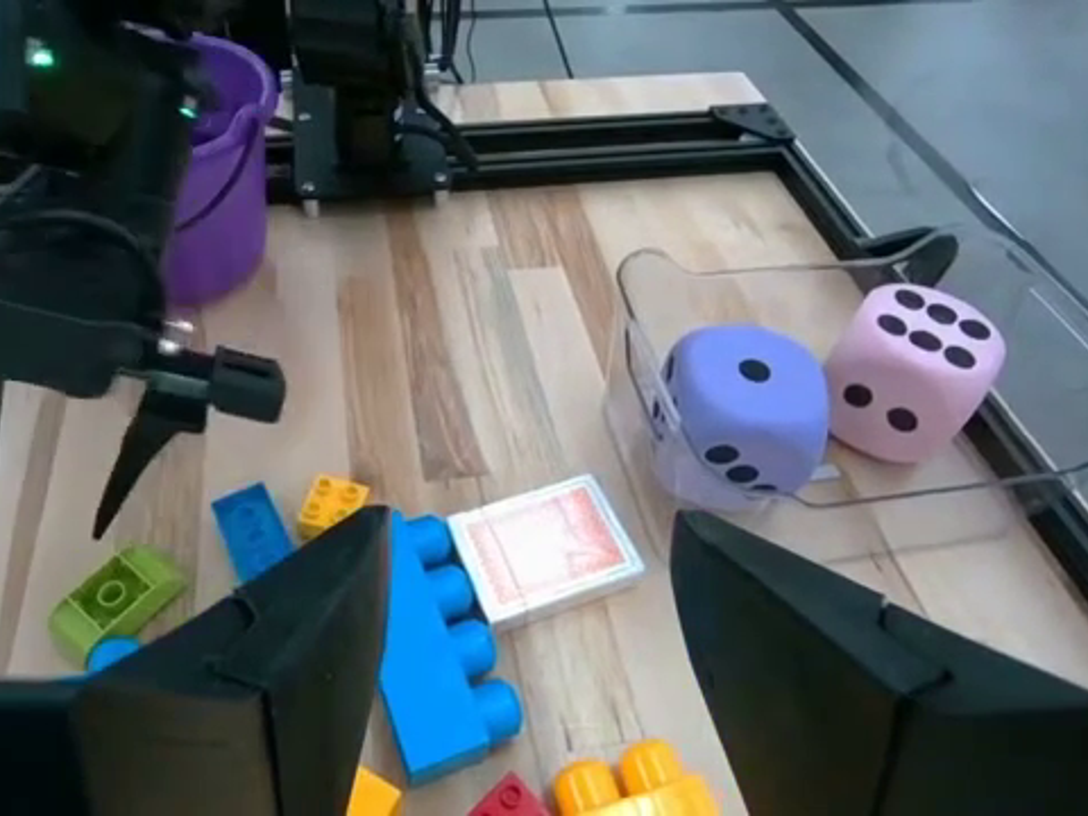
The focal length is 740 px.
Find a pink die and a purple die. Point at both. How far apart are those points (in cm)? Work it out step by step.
Pink die: at (914, 361), depth ~ 41.2 cm
Purple die: at (746, 409), depth ~ 38.0 cm
Difference across the image ~ 11.1 cm
Depth difference = 41.2 - 38.0 = 3.2 cm
Total distance = sqrt(difference across the image**2 + depth difference**2) = sqrt(11.1**2 + 3.2**2) = 11.6 cm
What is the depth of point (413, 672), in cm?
34.4
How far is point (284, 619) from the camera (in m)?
0.070
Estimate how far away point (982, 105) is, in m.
2.589
